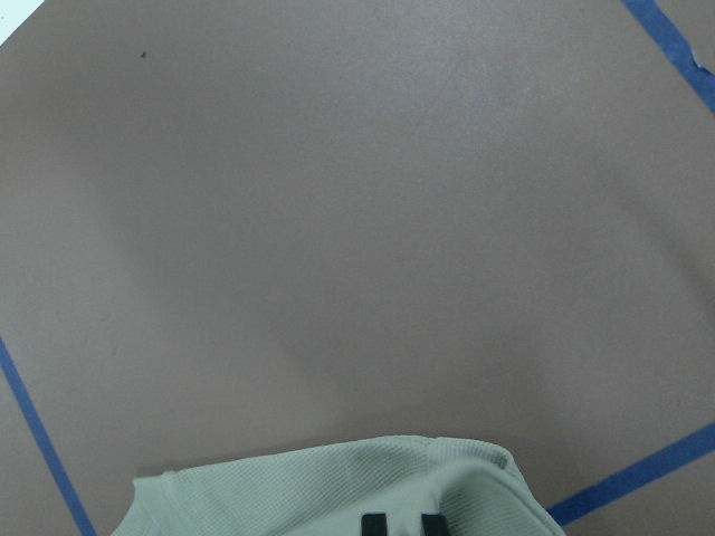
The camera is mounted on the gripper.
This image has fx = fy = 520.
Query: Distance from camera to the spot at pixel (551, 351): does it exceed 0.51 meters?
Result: no
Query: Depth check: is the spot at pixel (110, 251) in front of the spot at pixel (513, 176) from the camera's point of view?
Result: no
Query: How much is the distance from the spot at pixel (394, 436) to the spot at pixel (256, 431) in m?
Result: roughly 0.076 meters
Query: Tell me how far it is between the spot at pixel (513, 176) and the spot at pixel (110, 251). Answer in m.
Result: Around 0.231 meters, point to point.
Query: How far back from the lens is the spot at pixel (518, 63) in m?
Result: That's 0.244 meters.
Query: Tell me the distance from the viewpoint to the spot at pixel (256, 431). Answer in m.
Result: I'd say 0.274 meters.
